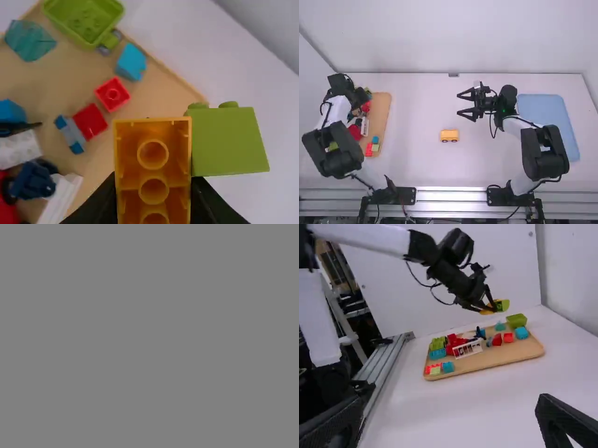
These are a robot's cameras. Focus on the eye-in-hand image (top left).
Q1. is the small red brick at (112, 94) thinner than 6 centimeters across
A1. yes

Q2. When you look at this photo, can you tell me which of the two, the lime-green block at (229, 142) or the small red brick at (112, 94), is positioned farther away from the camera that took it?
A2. the small red brick

